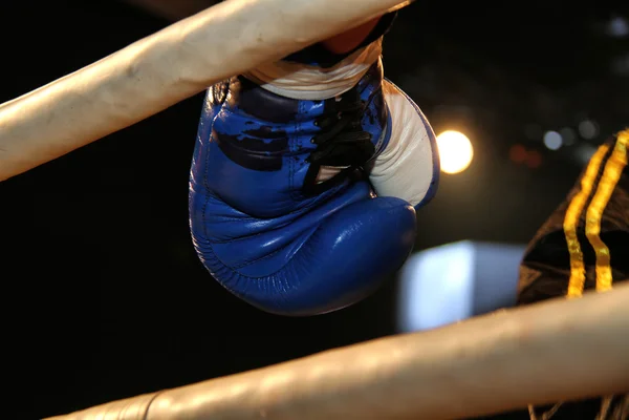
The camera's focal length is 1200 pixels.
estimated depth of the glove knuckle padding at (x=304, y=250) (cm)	111
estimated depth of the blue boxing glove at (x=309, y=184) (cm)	107
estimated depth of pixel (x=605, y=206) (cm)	109
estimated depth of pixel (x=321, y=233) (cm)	110
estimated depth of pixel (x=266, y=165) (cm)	106
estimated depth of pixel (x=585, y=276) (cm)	105
